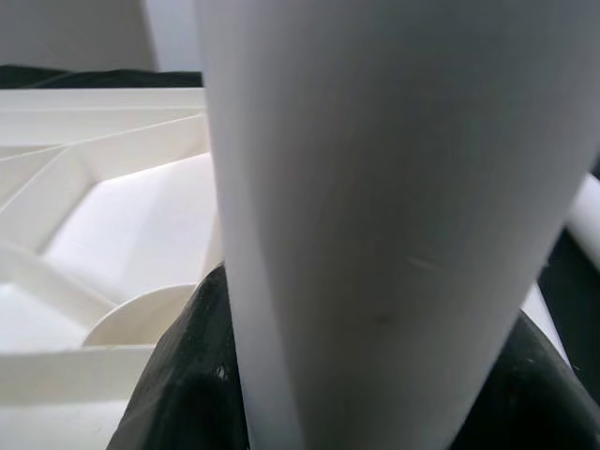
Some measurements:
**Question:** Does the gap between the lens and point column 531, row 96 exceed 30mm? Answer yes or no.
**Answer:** yes

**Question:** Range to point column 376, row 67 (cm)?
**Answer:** 4.3cm

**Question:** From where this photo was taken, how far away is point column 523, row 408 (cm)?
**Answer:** 5.8cm

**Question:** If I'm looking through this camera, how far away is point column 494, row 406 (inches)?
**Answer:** 2.4in

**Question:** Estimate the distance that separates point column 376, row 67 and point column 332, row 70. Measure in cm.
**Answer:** 0.5cm

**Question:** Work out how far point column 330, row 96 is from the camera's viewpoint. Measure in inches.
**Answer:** 1.8in

